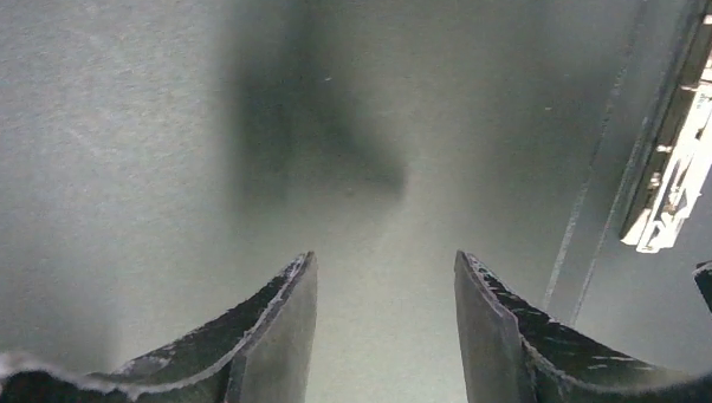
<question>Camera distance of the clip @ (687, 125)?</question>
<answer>189 millimeters</answer>
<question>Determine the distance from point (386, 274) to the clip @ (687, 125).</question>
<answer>131 millimeters</answer>
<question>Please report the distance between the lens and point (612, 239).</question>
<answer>211 millimeters</answer>
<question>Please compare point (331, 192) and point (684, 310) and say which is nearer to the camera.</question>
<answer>Point (331, 192)</answer>
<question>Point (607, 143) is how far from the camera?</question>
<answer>192 millimeters</answer>
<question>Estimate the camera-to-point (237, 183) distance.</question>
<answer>171 millimeters</answer>
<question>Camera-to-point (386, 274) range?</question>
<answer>196 millimeters</answer>
